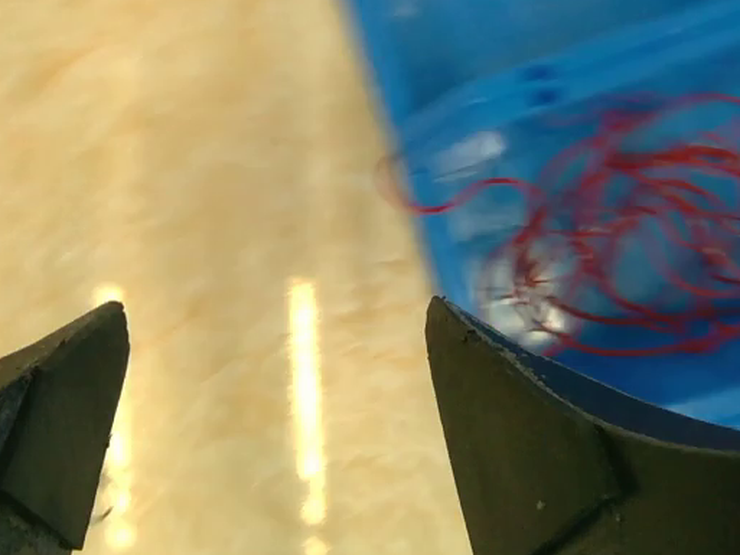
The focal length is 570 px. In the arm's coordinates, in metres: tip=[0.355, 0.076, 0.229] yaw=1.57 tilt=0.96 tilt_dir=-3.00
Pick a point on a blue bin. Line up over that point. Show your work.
Blue bin: pixel (515, 5)
Spot straight below the gripper: (351, 291)
Offset right in the picture ≈ 0.103 m
Offset up in the picture ≈ 0.178 m
Picture right, in the arm's axes = (cos(yaw), sin(yaw)) = (cos(1.57), sin(1.57)) = (0.001, 1.000)
Picture up, in the arm's axes = (-sin(yaw), cos(yaw)) = (-1.000, 0.001)
Move = offset right * picture right + offset up * picture up = 0.103 * (0.001, 1.000) + 0.178 * (-1.000, 0.001) = (-0.178, 0.103) m
Goal = tip + move = (0.355, 0.076) + (-0.178, 0.103) = (0.177, 0.179) m
Length of the move = sqrt((-0.178)^2 + 0.103^2) = 0.206 m
Lined up before moving (within 0.02 m)? 0.206 >= 0.02, so no
